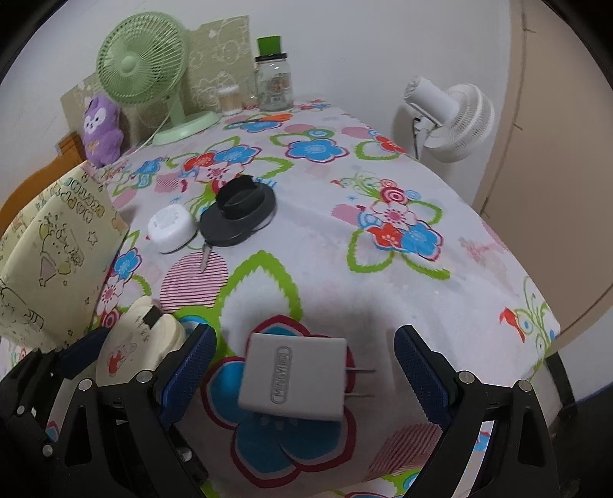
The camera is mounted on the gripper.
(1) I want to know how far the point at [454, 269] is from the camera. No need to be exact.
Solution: Close to 15 centimetres.
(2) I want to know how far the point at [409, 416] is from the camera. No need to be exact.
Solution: Close to 9 centimetres.
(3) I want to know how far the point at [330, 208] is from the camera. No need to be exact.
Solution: Close to 20 centimetres.
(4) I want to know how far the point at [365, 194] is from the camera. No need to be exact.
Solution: Close to 21 centimetres.
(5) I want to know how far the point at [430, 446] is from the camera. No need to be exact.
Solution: Close to 8 centimetres.
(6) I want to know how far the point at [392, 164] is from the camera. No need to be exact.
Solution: Close to 25 centimetres.
